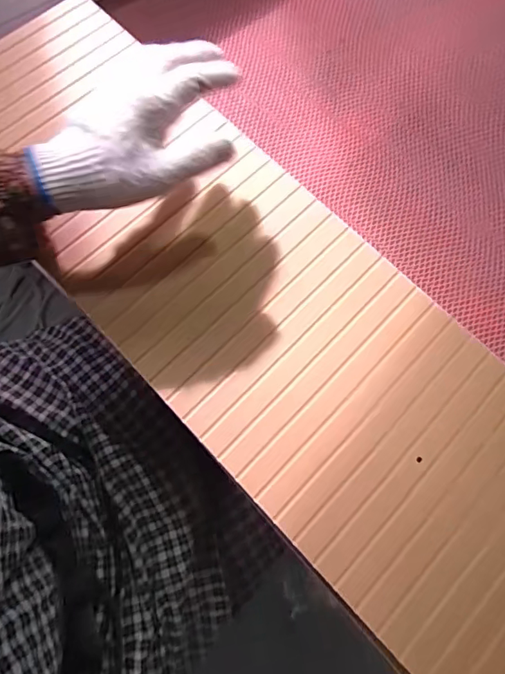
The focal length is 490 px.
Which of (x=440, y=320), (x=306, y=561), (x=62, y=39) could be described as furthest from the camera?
(x=62, y=39)

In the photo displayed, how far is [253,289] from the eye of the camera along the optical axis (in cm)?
41.9

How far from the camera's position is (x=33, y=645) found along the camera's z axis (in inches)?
13.57

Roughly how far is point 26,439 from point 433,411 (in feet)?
1.275

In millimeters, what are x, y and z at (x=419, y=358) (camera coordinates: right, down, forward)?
(140, 13, 415)

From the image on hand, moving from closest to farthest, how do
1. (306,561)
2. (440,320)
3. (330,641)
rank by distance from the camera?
(306,561), (440,320), (330,641)

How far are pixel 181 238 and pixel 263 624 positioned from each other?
0.920 meters

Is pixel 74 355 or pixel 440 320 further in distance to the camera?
pixel 74 355

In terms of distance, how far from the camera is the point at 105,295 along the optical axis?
41.0 centimetres

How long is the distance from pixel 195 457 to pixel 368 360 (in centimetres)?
20.9

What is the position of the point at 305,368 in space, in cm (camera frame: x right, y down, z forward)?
(4.3, 2.1, 40.5)

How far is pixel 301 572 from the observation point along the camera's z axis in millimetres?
1088

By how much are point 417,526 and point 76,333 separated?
40.4 cm

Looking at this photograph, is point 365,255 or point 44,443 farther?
point 44,443

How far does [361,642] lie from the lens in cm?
102.3

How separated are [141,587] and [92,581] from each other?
0.046 m

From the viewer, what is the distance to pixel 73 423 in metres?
0.523

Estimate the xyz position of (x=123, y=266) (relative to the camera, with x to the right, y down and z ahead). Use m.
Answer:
(-0.113, -0.066, 0.418)

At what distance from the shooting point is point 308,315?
416mm

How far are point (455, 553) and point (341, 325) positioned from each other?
0.186m

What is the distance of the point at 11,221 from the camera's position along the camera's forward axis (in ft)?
1.088

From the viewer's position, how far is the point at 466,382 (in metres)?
0.408

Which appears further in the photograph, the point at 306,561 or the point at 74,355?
the point at 74,355
